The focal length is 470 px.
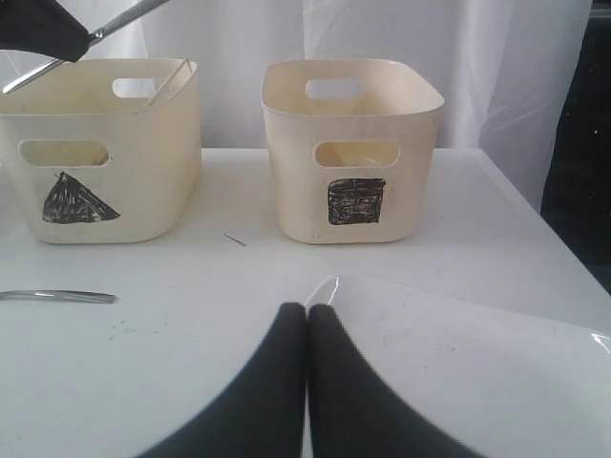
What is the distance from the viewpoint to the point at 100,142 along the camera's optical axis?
41.2cm

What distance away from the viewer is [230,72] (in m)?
0.720

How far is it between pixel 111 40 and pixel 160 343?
1.775 feet

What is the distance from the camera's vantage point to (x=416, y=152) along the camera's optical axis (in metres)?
0.406

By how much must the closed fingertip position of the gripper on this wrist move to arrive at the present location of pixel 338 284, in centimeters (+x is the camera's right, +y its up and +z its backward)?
(3.1, -3.5, -29.9)

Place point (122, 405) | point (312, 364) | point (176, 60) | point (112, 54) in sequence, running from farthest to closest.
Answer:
point (112, 54) > point (176, 60) > point (122, 405) > point (312, 364)

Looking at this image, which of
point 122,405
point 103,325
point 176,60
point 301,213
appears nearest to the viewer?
point 122,405

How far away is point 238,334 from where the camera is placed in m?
0.369

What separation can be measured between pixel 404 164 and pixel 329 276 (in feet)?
0.396

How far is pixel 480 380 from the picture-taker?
32.9 cm

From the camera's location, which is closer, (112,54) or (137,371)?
(137,371)

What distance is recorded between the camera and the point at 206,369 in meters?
0.339

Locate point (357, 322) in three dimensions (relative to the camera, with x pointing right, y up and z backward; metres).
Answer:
(0.043, -0.090, -0.378)

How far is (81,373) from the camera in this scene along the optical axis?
33.8 cm

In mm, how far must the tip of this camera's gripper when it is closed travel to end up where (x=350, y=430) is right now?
56

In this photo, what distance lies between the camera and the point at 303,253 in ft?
1.517

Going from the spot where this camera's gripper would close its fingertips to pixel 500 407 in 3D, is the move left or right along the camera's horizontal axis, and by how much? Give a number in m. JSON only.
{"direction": "right", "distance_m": 0.129}

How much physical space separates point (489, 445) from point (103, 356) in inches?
10.65

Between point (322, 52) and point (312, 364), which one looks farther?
point (322, 52)

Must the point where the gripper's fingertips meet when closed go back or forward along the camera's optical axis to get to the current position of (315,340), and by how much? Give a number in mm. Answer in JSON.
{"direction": "back", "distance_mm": 25}

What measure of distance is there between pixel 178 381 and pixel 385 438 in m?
0.301

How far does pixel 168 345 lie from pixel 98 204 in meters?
0.166

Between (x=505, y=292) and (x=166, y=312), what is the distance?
0.946ft

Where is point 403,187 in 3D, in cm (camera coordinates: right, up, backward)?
(9.0, 2.1, -42.7)

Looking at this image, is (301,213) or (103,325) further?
(301,213)

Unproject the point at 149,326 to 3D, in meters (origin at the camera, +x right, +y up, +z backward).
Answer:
(-0.123, -0.093, -0.377)

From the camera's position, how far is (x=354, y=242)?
1.554ft
